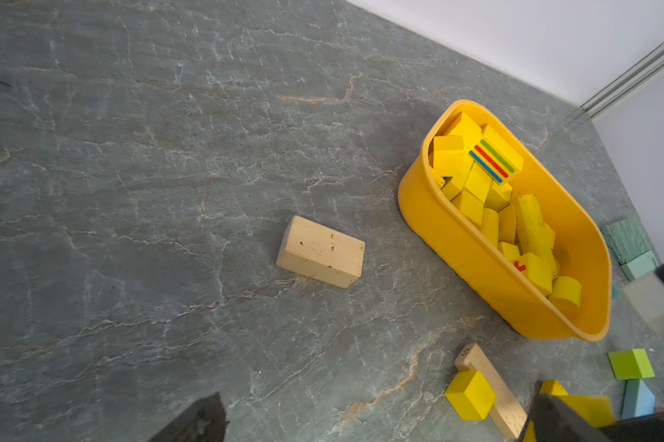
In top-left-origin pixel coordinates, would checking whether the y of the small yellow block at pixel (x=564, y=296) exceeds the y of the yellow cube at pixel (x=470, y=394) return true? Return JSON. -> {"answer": "no"}
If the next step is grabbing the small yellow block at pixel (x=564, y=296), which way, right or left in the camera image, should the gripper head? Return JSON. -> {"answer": "right"}
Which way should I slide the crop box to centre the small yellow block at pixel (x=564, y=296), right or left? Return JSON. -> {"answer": "right"}
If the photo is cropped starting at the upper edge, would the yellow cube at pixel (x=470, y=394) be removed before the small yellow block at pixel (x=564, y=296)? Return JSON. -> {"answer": "no"}
